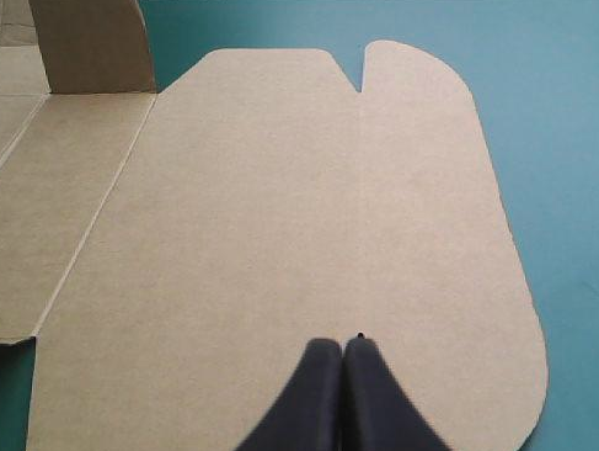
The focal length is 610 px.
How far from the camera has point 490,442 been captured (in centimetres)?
28.8

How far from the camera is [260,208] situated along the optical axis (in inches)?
16.74

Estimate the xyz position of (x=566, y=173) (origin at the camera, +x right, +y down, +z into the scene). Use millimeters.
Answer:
(198, -39, 443)

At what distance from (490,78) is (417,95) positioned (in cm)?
7.6

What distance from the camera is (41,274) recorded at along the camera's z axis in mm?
383

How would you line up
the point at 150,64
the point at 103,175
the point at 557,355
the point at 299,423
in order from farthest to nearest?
the point at 150,64
the point at 103,175
the point at 557,355
the point at 299,423

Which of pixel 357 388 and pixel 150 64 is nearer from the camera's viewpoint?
pixel 357 388

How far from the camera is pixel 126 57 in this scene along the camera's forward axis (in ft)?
1.711

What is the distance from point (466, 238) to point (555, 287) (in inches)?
2.48

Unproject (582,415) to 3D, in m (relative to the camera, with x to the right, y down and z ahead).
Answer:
(0.140, 0.094, 0.297)

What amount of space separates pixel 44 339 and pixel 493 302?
25.4 cm

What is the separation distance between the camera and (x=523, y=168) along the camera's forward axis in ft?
1.476

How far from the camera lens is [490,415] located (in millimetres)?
299

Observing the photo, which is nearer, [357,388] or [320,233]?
[357,388]

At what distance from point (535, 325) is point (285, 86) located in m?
0.316

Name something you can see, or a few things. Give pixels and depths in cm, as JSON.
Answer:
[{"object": "flat lid panel", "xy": [300, 227], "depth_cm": 40.9}]

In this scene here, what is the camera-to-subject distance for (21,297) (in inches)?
14.53

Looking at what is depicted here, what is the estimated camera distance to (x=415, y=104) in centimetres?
52.4
